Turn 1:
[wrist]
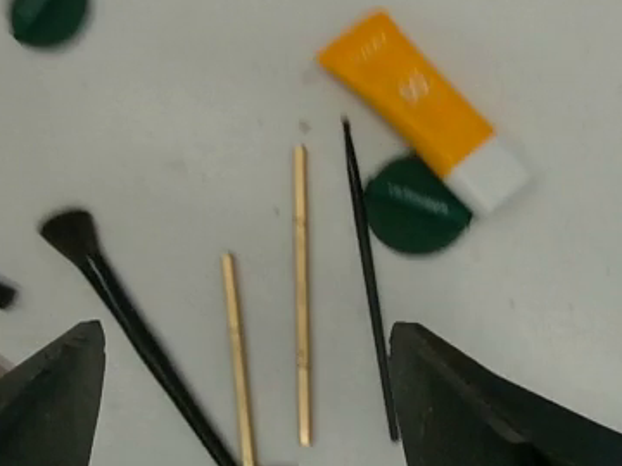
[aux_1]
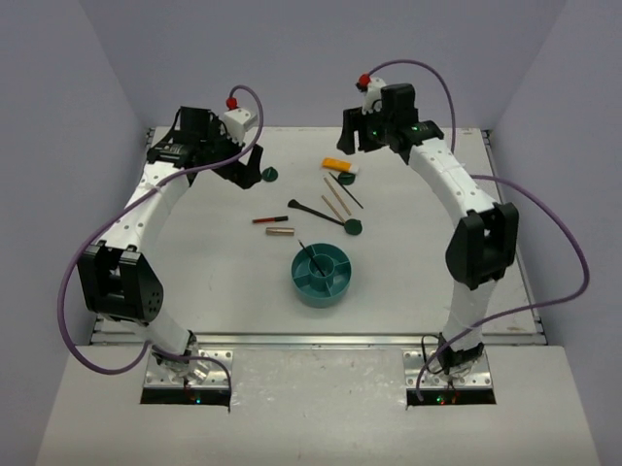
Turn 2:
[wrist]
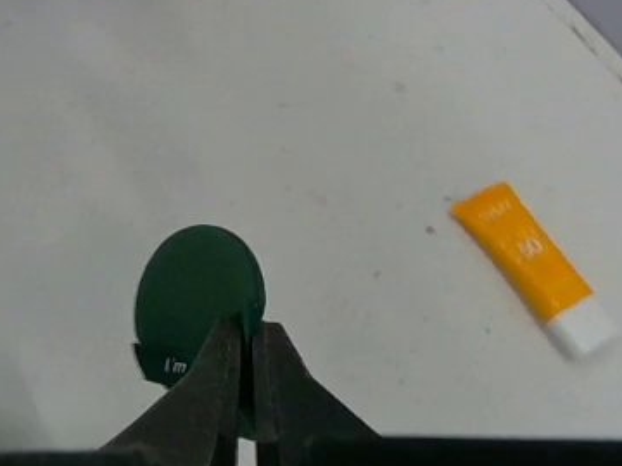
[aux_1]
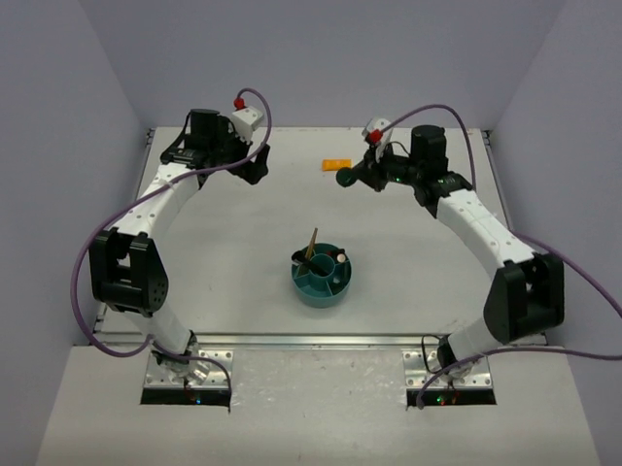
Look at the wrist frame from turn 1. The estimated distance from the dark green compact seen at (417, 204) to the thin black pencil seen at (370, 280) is 44 mm.
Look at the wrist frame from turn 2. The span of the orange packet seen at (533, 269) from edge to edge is 39 mm.
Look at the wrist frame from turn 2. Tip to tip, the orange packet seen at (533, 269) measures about 116 mm.
